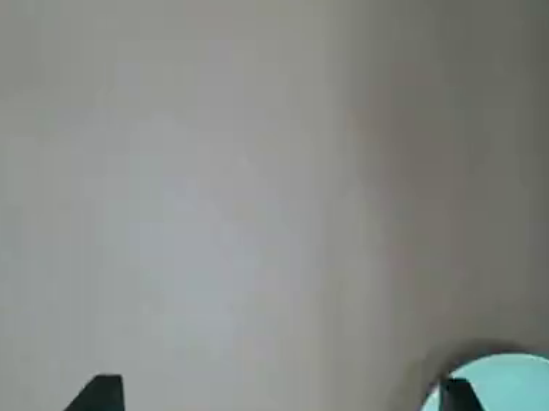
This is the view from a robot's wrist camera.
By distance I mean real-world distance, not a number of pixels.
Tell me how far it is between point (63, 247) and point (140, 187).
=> Approx. 10.6 cm
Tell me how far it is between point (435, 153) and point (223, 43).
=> Approx. 23.4 cm
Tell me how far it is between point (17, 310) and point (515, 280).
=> Approx. 52.9 cm
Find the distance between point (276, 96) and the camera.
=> Approx. 54.5 cm
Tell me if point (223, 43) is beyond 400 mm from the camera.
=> Yes
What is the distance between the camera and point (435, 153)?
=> Approx. 54.6 cm
